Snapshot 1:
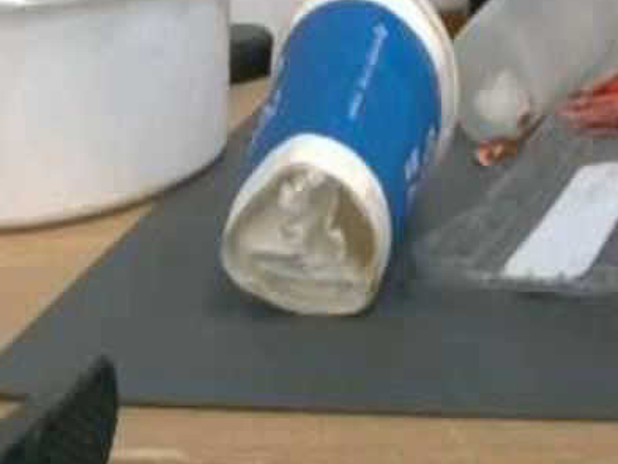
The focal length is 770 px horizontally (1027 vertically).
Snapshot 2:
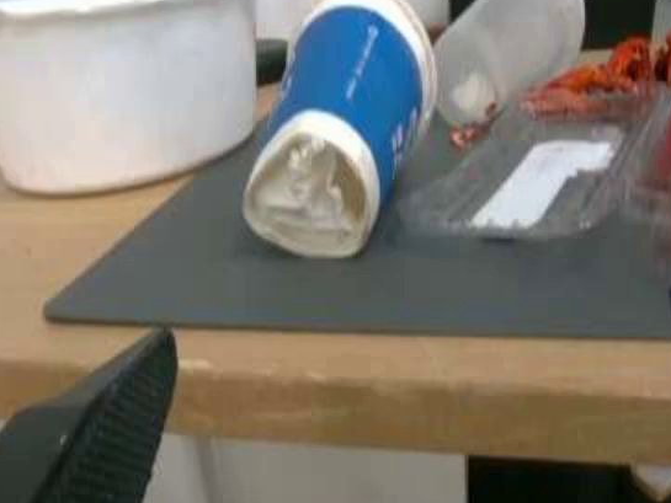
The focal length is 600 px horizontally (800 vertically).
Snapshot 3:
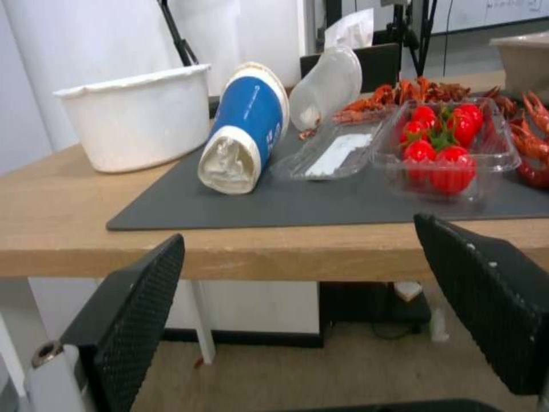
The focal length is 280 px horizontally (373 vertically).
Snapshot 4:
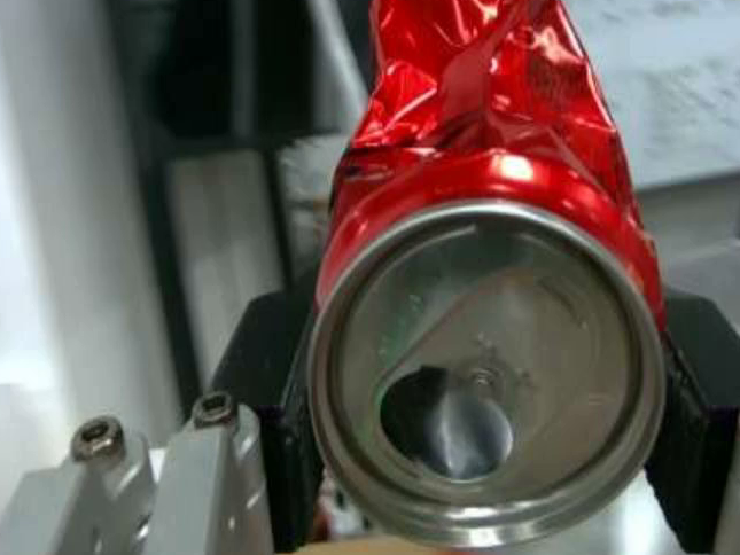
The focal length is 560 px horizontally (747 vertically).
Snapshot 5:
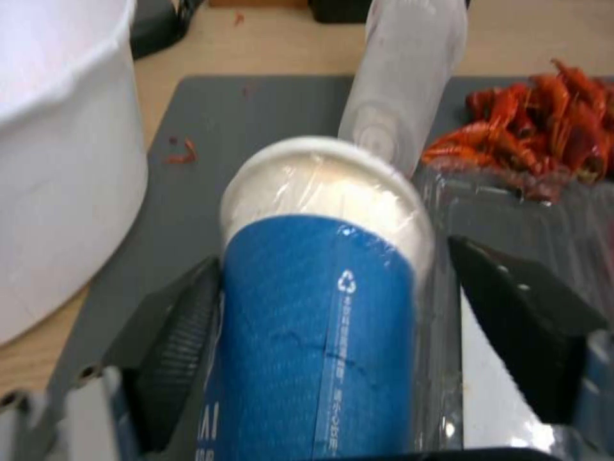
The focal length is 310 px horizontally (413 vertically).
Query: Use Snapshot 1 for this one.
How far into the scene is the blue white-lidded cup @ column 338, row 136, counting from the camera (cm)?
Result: about 28.4cm
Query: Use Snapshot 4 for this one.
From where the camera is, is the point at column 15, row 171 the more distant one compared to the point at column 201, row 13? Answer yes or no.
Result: no
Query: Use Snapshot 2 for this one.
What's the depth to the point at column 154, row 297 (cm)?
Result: about 27.9cm
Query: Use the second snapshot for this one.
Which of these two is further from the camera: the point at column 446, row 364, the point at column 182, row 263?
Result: the point at column 182, row 263
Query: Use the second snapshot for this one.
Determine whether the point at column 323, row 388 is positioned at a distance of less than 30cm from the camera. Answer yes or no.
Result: yes
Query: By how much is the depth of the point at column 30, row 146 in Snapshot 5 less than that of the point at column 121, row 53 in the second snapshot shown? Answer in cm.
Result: 25.7cm
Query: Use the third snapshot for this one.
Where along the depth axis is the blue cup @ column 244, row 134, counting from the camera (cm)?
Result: about 26.9cm
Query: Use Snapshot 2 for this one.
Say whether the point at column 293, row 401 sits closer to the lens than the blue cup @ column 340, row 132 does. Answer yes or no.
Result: yes
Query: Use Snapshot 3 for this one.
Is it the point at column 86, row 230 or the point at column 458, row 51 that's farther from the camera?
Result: the point at column 458, row 51
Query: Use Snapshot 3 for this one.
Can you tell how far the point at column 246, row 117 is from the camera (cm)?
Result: about 28.2cm
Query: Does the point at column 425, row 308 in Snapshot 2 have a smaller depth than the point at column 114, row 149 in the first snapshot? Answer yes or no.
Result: yes
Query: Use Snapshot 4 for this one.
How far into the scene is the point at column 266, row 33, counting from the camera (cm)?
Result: about 107.6cm
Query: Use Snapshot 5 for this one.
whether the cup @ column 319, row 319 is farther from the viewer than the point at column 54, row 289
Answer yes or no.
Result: no
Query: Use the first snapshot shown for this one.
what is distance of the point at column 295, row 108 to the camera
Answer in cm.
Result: about 30.1cm
